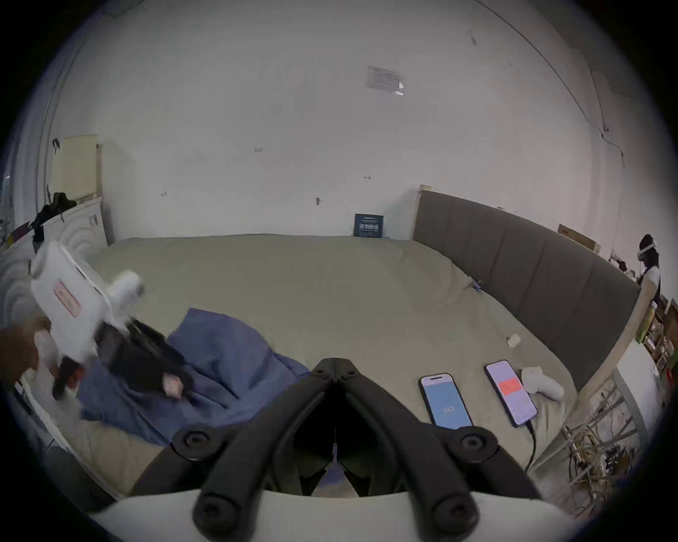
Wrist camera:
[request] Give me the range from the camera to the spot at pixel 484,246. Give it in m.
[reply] I'd say 0.600 m.
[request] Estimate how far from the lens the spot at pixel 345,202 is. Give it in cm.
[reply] Maybe 111.5 cm.
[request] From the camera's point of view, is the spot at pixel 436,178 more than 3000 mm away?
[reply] No.
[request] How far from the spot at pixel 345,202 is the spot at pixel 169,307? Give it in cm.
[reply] Around 99.4 cm.
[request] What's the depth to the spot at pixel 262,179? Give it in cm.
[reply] I'd say 97.6 cm.
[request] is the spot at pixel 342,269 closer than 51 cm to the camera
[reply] No.
